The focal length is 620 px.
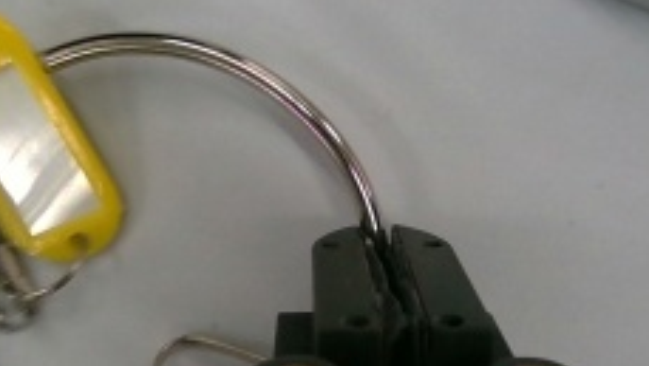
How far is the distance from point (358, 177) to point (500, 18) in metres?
0.04

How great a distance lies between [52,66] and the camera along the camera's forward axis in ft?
0.37

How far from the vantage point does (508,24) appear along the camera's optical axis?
111mm

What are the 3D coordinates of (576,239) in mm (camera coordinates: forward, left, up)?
(112, -46, -10)

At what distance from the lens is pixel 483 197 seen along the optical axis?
0.370ft

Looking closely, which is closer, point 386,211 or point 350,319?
point 350,319

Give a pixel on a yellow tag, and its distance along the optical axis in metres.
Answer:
(9, 129), 0.108 metres

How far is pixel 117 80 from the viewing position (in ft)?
0.39

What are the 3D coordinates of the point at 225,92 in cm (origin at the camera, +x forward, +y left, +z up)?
(11.6, 1.8, 1.6)

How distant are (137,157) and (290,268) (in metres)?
0.04

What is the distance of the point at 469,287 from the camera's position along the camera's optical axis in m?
0.08

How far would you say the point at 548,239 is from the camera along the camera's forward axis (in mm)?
112

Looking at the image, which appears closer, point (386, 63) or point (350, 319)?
point (350, 319)

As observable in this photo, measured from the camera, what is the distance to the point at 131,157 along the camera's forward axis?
118mm

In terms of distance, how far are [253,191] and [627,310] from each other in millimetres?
73

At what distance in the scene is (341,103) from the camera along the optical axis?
11.4 cm

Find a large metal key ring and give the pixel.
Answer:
(264, 80)
